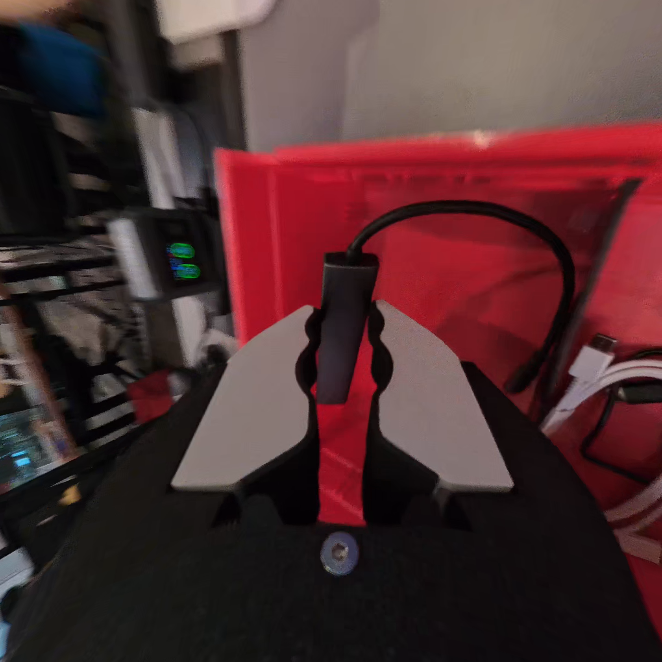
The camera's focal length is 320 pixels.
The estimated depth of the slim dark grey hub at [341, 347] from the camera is fourteen centimetres.
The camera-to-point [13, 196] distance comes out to one hundred sixteen centimetres.
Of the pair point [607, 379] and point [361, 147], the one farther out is point [607, 379].
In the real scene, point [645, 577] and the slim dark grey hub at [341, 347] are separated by twenty-one centimetres, point to point.
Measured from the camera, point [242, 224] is sixteen centimetres away.
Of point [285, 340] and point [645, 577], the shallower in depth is point [285, 340].
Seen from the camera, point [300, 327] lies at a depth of eleven centimetres.
